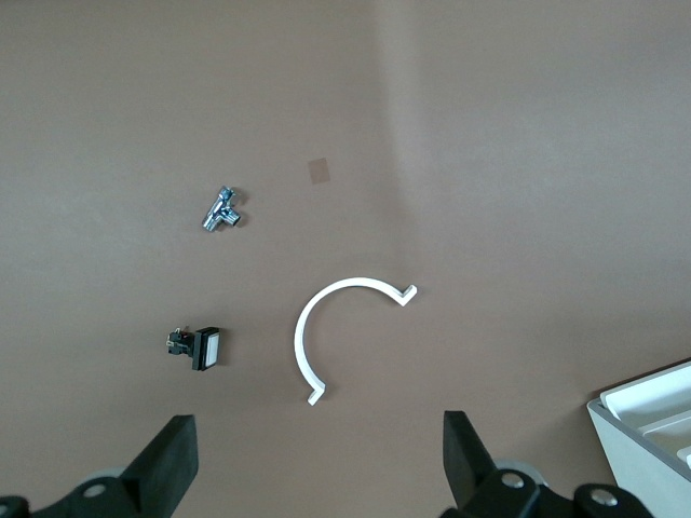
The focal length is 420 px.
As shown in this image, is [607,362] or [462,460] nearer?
[462,460]

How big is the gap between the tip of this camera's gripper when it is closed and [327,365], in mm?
390

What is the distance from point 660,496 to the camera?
1.421 feet

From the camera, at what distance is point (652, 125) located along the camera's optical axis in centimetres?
51.4

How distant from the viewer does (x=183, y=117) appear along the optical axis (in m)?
0.53

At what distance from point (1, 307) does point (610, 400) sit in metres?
0.80

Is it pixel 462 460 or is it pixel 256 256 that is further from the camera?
pixel 256 256

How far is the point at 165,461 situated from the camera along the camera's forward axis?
12.4 centimetres

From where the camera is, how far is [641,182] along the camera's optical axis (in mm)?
519

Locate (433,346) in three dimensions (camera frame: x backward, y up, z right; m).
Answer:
(-0.541, -0.108, 0.109)

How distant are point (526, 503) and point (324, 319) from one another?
0.45m

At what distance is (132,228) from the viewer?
545mm

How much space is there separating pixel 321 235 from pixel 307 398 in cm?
21.5

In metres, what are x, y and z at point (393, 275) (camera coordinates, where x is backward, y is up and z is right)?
(-0.537, -0.015, 0.057)

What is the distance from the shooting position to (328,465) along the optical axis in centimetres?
55.5

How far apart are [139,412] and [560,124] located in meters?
0.66

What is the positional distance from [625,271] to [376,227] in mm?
321

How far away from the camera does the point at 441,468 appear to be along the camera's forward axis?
0.55m

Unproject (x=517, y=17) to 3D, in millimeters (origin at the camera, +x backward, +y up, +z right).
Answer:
(-512, 304, 209)

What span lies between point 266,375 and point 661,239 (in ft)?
1.75

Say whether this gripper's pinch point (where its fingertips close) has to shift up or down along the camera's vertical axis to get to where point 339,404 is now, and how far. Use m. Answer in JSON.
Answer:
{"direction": "down", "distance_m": 0.123}

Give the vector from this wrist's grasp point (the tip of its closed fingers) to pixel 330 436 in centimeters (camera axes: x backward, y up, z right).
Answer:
(-38.9, -16.7, -1.3)

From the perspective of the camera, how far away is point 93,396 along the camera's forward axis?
0.56m

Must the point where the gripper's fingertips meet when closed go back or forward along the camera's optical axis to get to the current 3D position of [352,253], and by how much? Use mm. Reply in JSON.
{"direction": "forward", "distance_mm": 373}

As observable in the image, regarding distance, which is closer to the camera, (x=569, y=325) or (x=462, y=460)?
(x=462, y=460)
